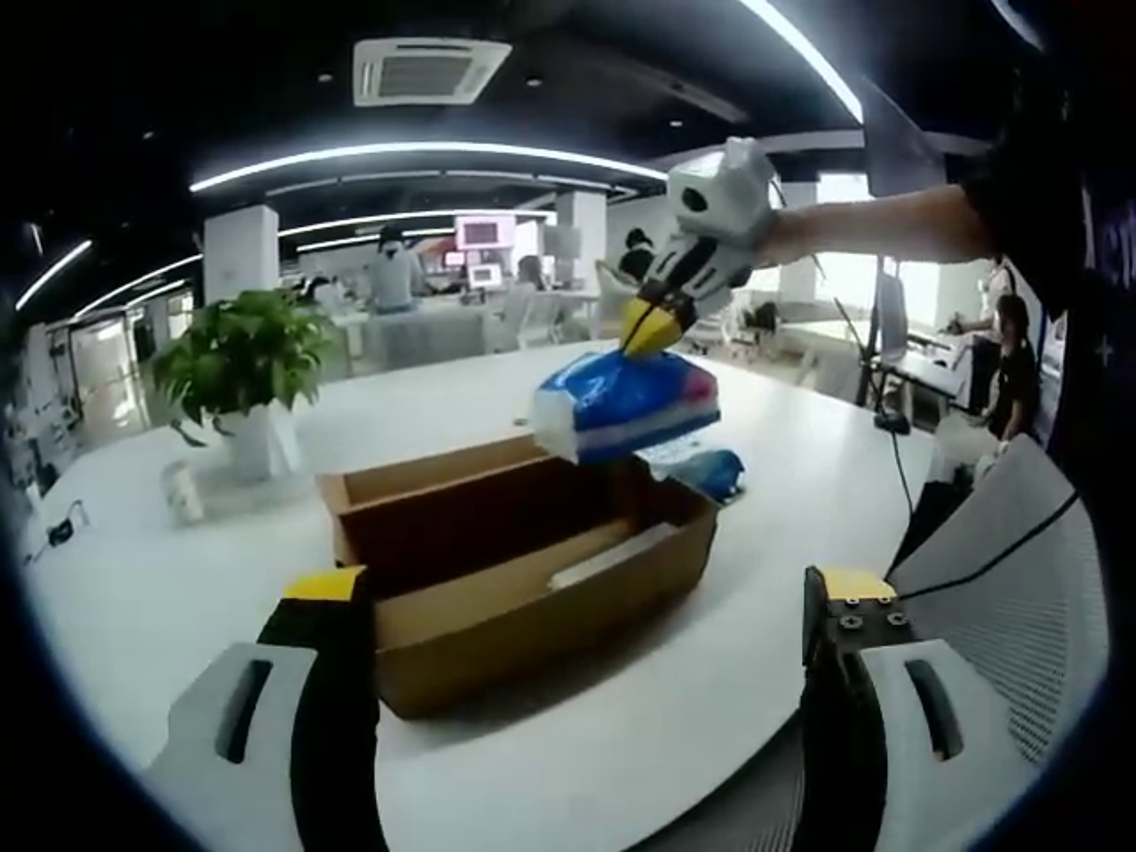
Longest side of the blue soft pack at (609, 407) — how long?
It measures roughly 150 mm.
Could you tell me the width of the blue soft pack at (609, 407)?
Probably around 77 mm.
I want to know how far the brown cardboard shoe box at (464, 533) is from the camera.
Its depth is about 331 mm.
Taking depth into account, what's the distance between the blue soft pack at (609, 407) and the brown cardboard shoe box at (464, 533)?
Somewhere around 191 mm.
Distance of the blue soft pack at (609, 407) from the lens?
Close to 255 mm.
